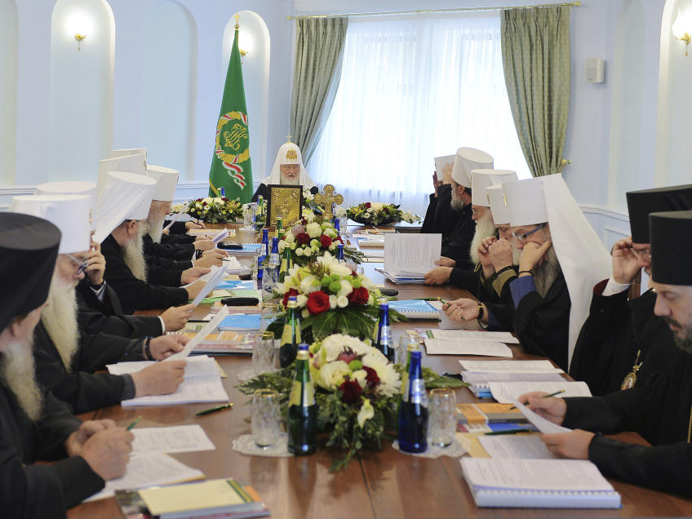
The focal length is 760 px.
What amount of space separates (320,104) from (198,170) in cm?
214

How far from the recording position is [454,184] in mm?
5766

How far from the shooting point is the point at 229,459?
1.82 m

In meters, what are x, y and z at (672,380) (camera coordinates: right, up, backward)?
(0.94, -0.35, -2.19)

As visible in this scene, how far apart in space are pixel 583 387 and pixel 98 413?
1483 millimetres

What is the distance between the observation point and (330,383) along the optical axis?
6.17 feet

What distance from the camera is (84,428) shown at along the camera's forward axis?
1.82 metres

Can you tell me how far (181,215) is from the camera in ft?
26.2

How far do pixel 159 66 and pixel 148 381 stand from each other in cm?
719

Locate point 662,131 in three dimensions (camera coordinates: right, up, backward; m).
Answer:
(2.88, 1.16, -6.95)

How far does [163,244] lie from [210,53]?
455 cm

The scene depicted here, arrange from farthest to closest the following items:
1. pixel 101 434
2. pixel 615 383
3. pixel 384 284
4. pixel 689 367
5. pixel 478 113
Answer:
pixel 478 113 > pixel 384 284 > pixel 615 383 > pixel 689 367 > pixel 101 434

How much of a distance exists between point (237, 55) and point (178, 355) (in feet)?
23.4

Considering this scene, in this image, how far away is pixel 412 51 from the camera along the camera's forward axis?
33.2ft

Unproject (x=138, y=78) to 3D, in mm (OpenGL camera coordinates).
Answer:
(-2212, 1925, -8065)

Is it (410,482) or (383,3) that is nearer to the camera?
(410,482)

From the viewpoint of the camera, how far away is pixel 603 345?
296 cm

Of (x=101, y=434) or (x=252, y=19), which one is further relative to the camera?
(x=252, y=19)

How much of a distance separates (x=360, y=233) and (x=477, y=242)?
225cm

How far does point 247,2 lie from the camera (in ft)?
32.7

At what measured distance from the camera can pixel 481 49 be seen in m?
9.78

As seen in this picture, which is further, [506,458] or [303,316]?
[303,316]

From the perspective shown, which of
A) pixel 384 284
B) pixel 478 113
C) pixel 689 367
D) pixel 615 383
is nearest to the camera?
pixel 689 367
